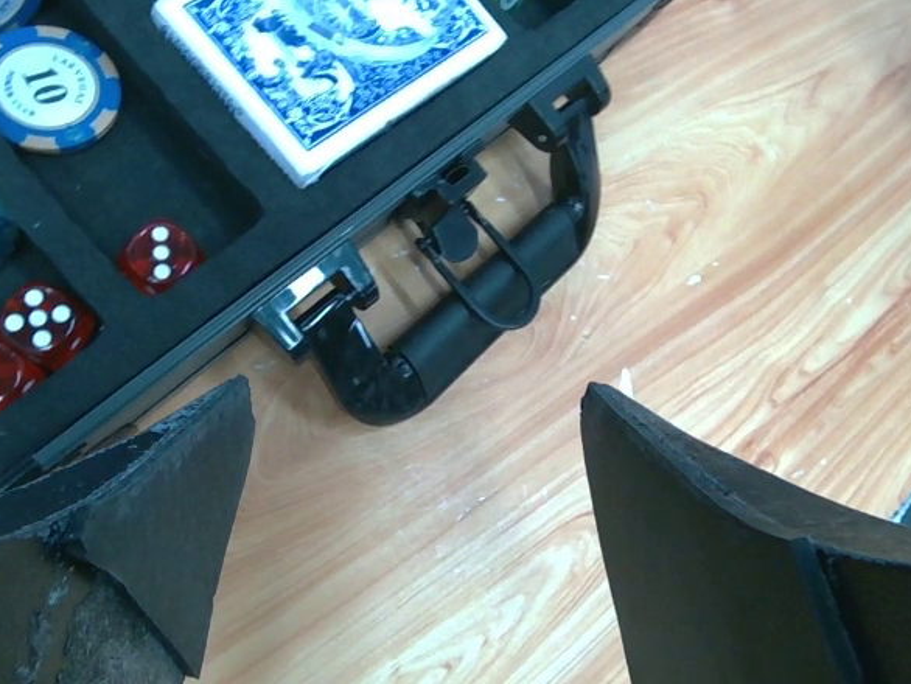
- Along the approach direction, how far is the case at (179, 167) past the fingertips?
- Around 8.0 centimeters forward.
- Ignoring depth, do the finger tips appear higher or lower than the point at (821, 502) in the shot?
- The finger tips are higher in the shot.
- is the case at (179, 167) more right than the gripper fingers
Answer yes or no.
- No
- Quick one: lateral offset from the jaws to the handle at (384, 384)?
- Close to 1.1 centimeters left.
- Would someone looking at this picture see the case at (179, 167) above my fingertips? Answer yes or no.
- Yes.
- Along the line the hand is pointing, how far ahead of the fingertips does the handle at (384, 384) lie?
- 3.8 centimeters along the approach axis.
